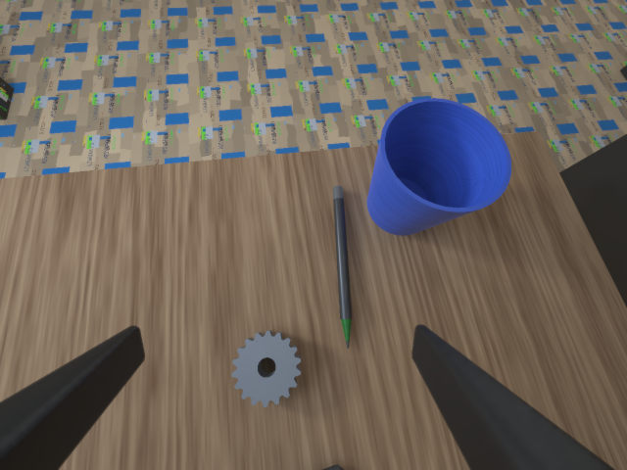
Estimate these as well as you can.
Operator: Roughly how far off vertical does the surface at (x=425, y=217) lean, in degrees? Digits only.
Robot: 9
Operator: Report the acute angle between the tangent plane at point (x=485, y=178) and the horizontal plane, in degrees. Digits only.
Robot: 81
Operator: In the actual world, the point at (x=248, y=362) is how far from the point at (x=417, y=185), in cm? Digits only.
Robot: 22.2
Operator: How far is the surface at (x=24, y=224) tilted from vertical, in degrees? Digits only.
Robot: 90
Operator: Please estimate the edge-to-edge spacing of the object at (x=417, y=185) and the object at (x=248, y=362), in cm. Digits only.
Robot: 12.4
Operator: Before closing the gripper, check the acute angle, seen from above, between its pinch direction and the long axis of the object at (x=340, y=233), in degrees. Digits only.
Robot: 89
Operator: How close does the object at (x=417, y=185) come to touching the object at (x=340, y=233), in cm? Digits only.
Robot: 2.3
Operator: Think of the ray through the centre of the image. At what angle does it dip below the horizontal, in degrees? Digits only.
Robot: 71
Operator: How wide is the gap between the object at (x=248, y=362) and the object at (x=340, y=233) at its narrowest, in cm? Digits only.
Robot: 3.8
